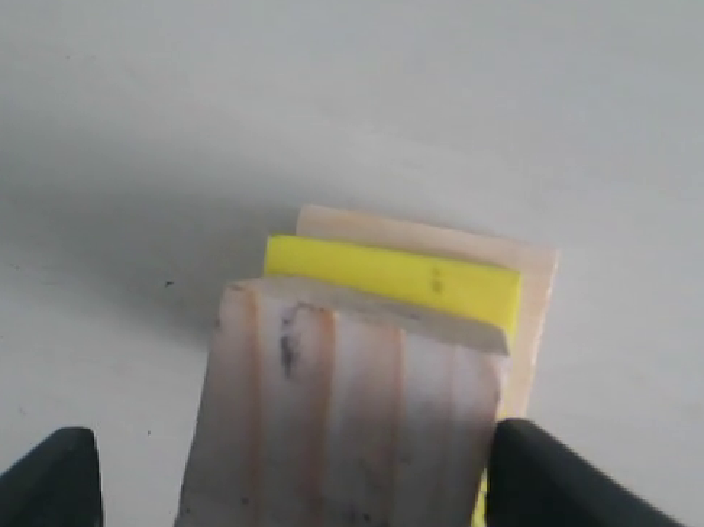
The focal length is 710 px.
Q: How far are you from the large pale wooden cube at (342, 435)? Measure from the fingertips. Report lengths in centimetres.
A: 1.2 centimetres
